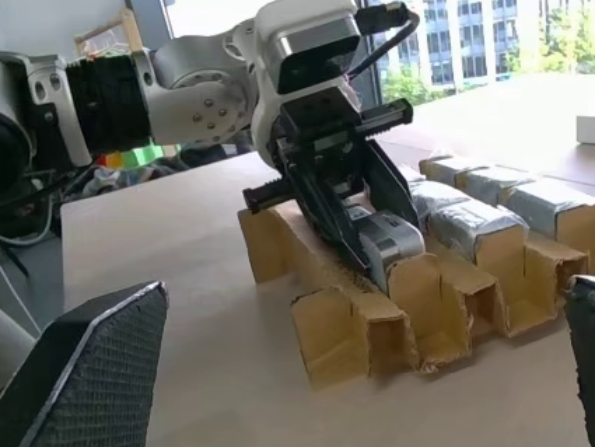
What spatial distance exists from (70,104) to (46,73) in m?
0.021

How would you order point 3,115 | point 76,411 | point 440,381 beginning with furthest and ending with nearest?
point 3,115
point 440,381
point 76,411

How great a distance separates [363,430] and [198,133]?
0.743ft

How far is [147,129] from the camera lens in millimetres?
350

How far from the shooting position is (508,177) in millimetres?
313

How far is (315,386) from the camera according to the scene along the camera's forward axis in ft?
0.809

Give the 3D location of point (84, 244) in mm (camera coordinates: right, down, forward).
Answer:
(-202, 20, 528)

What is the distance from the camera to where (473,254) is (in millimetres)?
253

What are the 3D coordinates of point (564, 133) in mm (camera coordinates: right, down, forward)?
(271, -91, 556)

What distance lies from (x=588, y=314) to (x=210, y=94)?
0.977ft

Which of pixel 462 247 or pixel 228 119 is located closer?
pixel 462 247

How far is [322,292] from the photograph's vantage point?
0.812ft

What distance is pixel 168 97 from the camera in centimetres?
34.2

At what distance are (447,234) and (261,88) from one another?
0.125 m

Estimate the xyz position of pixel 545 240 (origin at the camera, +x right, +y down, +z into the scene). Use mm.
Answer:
(119, 8, 260)

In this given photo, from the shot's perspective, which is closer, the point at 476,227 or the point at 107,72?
the point at 476,227

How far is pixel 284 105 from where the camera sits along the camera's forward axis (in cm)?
29.7

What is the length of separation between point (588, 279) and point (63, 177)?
340 mm

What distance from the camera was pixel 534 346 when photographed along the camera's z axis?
0.239 meters

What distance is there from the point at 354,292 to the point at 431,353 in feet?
0.144

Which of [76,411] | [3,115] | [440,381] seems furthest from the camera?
[3,115]

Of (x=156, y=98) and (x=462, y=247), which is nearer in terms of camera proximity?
(x=462, y=247)

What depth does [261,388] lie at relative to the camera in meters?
0.254
